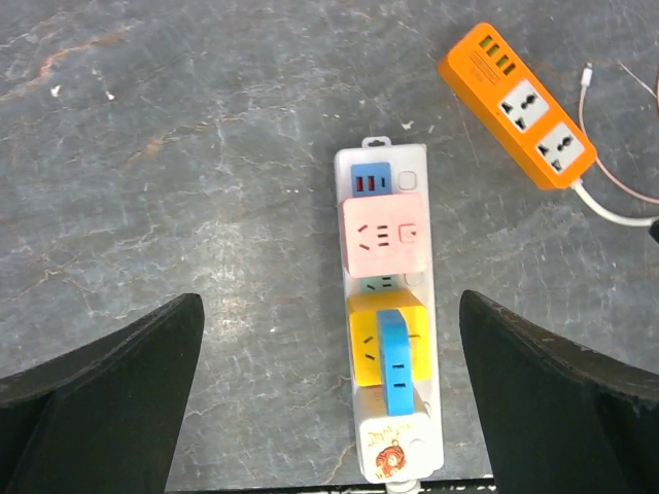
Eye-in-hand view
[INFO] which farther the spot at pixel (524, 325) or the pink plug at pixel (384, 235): The pink plug at pixel (384, 235)
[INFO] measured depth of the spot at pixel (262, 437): 43.2 cm
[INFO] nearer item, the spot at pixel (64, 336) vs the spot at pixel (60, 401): The spot at pixel (60, 401)
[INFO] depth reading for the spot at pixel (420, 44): 40.3 cm
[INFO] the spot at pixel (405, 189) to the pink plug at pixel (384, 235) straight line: 7.4 cm
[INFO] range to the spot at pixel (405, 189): 38.5 cm
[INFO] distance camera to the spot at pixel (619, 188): 42.3 cm
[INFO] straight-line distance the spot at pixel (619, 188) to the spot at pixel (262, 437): 42.2 cm
